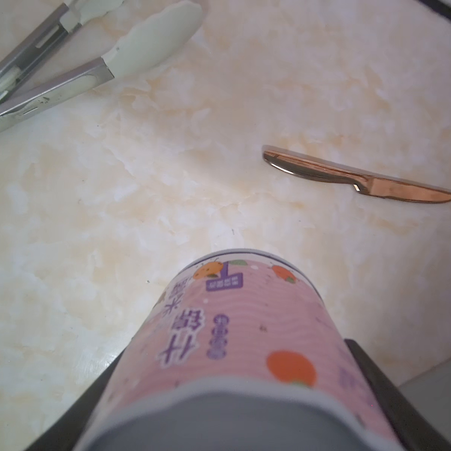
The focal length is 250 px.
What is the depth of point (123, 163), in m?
0.227
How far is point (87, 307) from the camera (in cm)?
22.4
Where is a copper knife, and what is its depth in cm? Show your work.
Pixel: (360, 181)
Edges: (262, 156), (447, 202)
Span in pixels = sqrt((447 - 262)^2 + (202 - 156)^2) = 191 px
Actual span: about 20.4 cm
Depth = focal length * actual span / span in pixels = 250 * 20.4 / 191 = 26.7 cm
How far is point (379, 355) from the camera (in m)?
0.263
